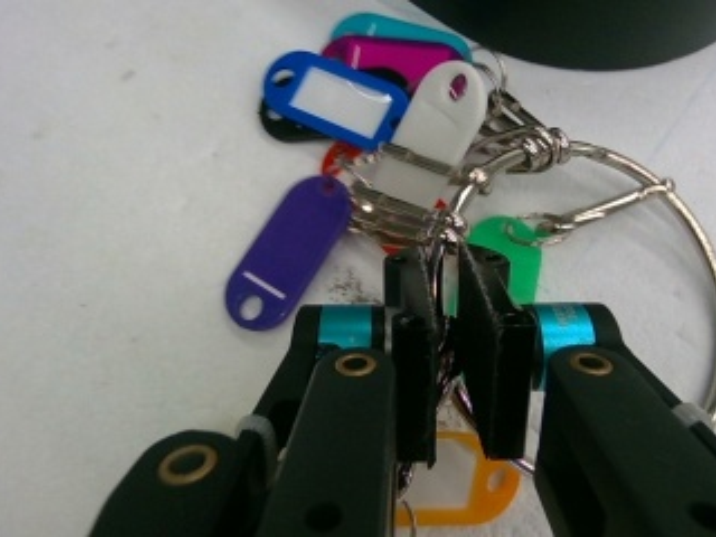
- Could you tell me how far apart point column 667, row 383 and point column 428, row 356 really are?
- 8.5 cm
- Could you tell me how far apart point column 600, row 218 and point column 509, row 166 really are?
- 3.1 cm
- Could you tell me how far apart point column 479, row 298 and point column 585, row 381 really are?
- 2.6 cm
- distance from camera to point column 585, row 381?
- 6.5 cm
- Give me the depth of point column 509, row 166.
- 14.2 cm
